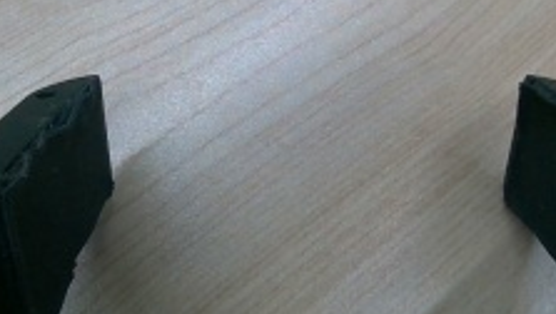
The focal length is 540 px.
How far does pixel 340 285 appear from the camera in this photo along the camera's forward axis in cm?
10.7

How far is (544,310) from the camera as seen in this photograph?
4.20 inches

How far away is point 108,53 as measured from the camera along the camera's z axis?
0.391ft

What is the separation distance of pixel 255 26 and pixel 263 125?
24 millimetres

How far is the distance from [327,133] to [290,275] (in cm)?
3.1

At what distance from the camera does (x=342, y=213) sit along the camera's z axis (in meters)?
0.111

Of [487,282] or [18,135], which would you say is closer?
[18,135]

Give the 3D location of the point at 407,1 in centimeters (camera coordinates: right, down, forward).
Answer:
(3.0, -3.6, 12.4)

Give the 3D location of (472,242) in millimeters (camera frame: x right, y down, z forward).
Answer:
(39, 17, 110)

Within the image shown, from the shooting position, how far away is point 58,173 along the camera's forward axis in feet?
0.253

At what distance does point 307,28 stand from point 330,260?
0.051 m

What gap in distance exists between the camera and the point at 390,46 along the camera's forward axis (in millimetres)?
121

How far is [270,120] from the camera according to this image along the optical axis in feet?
0.380

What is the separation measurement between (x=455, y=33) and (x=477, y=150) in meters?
0.028

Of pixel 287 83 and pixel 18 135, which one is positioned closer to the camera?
pixel 18 135

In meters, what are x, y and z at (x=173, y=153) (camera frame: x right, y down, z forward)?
(-0.022, -0.001, 0.114)

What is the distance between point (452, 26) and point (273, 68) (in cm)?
4.3

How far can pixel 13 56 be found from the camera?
0.388 ft

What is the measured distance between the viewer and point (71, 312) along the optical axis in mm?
104
